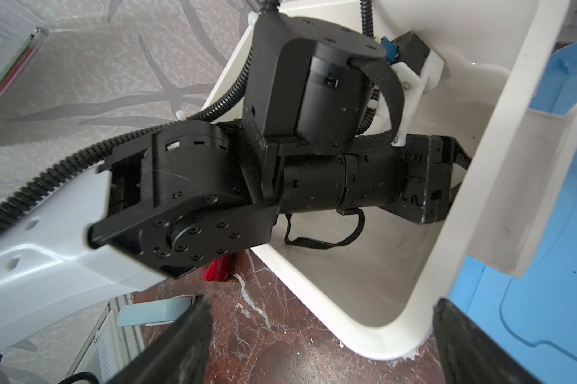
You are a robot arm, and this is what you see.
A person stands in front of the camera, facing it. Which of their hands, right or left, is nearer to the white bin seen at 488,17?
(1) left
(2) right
1
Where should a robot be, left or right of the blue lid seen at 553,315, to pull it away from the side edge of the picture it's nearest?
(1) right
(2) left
2
